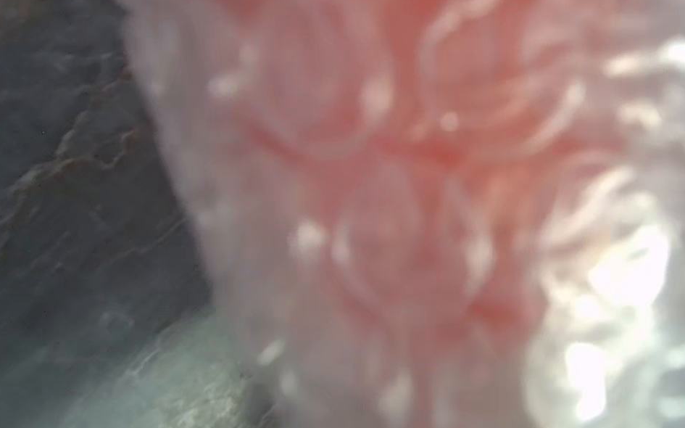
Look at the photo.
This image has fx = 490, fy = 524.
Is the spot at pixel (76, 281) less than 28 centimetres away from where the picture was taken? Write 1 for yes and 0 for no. 1
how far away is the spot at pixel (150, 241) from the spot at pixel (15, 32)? 4.9 centimetres
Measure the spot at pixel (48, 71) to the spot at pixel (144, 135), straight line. 2.1 centimetres
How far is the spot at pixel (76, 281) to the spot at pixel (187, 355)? 3.0 centimetres
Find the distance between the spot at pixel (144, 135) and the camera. 12.5 centimetres
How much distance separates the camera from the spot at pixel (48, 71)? 11.8 centimetres
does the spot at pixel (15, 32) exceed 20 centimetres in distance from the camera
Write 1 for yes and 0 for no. 0
